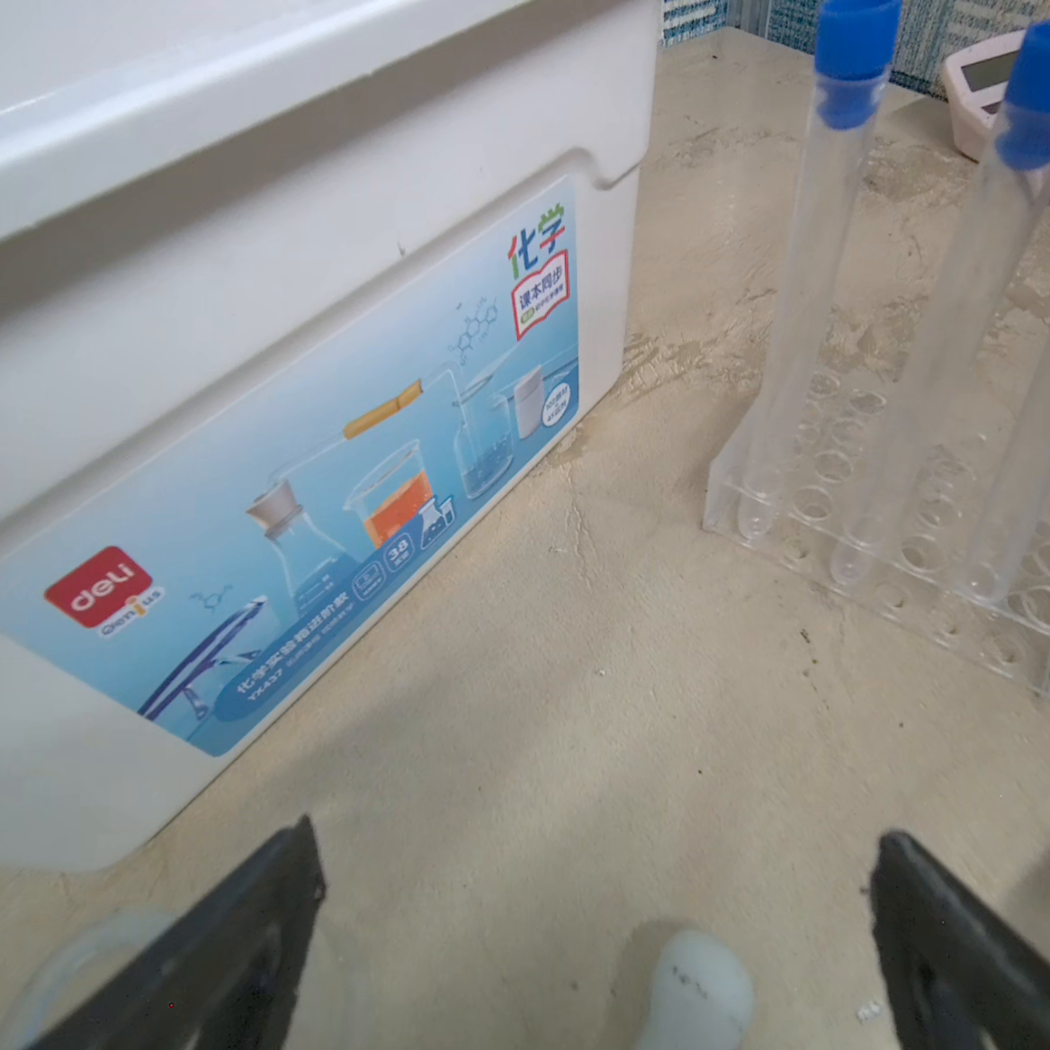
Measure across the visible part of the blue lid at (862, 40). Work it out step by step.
Real span ≈ 1.4 cm
Edge pixels: (817, 40), (895, 40)
Span in the image = 895 − 817 = 78 px
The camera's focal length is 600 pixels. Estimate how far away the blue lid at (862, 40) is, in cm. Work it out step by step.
Depth = focal length × real span ÷ span in the image = 600 × 1.4 ÷ 78 = 10.8 cm
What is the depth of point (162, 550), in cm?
13.9
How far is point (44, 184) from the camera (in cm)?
8.4
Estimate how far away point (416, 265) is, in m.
0.158
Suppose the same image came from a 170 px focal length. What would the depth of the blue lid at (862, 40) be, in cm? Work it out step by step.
Depth = focal length × real span ÷ span in the image = 170 × 1.4 ÷ 78 = 3.1 cm
